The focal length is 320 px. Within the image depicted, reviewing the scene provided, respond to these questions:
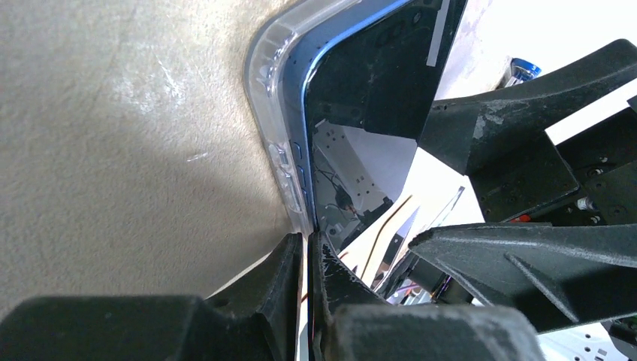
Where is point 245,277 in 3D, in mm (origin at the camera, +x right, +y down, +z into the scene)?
(-22, 27, 91)

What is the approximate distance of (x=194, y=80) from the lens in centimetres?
7.2

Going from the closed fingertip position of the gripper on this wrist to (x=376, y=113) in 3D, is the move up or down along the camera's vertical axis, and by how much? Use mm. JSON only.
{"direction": "up", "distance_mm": 50}

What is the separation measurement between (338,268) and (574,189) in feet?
0.452

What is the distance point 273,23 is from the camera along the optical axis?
8.1 centimetres

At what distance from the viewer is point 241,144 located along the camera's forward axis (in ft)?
0.310

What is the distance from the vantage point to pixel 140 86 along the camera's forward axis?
0.063 metres

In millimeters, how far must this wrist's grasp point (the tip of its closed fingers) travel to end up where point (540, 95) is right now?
136

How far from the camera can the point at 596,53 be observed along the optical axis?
16.4 cm

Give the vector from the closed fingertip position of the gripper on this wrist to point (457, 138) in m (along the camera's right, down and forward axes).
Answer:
(0.083, -0.051, 0.033)

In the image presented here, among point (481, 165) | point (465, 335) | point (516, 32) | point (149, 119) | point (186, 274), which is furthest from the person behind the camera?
point (516, 32)

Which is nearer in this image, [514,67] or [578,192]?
[578,192]

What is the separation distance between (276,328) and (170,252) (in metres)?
0.042

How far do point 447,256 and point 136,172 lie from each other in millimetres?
111

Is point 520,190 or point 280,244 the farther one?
point 520,190

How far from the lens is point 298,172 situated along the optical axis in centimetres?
10.8

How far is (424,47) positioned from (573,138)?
0.439 feet

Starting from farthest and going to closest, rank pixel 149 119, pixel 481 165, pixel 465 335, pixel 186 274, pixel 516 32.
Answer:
1. pixel 516 32
2. pixel 481 165
3. pixel 186 274
4. pixel 149 119
5. pixel 465 335

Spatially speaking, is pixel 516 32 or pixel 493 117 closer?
pixel 493 117

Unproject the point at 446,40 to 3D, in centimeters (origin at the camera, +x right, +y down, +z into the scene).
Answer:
(4.3, -5.0, 11.2)

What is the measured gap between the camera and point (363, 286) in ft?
0.278

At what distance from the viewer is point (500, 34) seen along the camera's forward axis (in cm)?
28.5

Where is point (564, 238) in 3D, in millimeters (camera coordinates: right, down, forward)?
(88, 20, 117)

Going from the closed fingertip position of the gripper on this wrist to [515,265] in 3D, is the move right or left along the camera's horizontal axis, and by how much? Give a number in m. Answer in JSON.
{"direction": "right", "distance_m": 0.086}

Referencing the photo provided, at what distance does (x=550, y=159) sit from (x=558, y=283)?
0.069m

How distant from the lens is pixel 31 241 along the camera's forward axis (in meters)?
0.062

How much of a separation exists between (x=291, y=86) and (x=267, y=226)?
0.219ft
